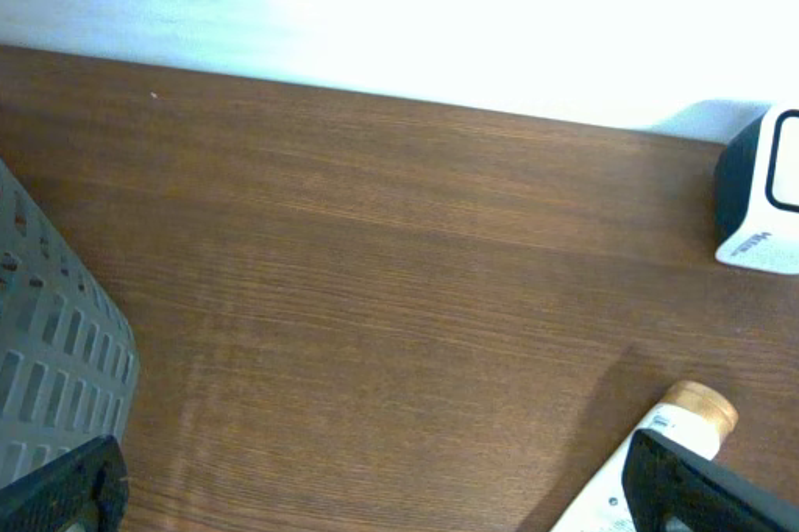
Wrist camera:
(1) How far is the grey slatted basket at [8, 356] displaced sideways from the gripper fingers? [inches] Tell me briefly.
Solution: 6.4in to the left, approximately.
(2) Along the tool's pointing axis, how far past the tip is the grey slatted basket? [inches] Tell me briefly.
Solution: 4.5in or so.
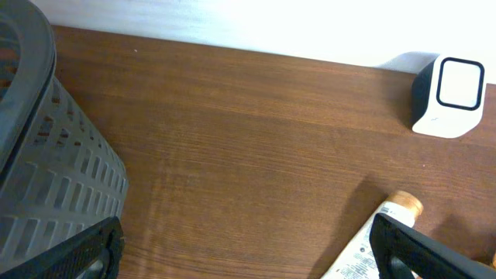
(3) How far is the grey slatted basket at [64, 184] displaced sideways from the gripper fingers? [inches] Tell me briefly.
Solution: 6.5in to the left, approximately.
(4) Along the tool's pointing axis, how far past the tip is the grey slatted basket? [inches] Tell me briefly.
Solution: 4.4in or so.
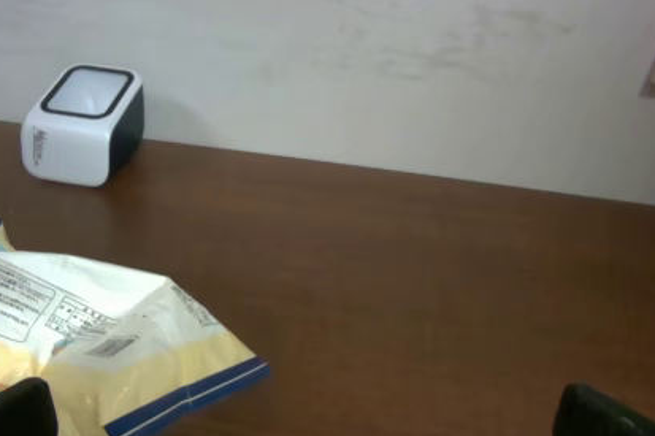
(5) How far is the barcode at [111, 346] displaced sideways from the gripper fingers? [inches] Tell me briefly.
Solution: 3.8in to the left, approximately.
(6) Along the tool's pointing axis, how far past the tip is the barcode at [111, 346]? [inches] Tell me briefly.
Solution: 5.2in or so.
